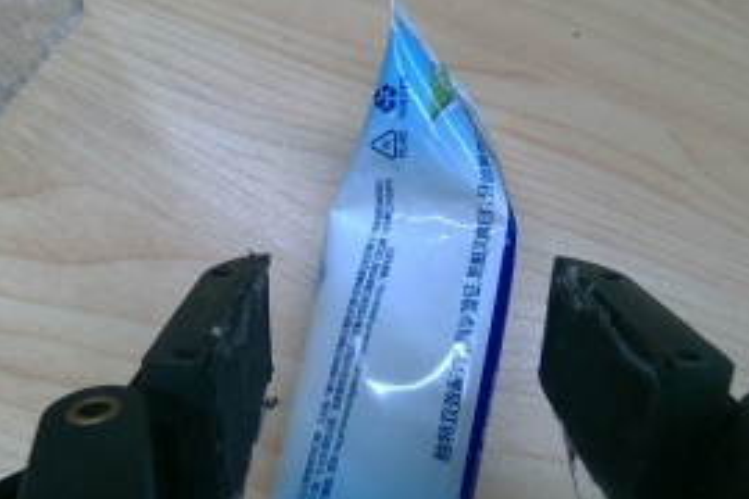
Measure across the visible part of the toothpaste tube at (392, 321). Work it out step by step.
Real span ~ 4.1 cm
Edges: (314, 305), (499, 344)
Apparent span = sqrt((499 - 314)**2 + (344 - 305)**2) = 189 px
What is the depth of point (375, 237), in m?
0.141
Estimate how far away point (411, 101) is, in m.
0.136
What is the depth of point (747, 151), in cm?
18.9
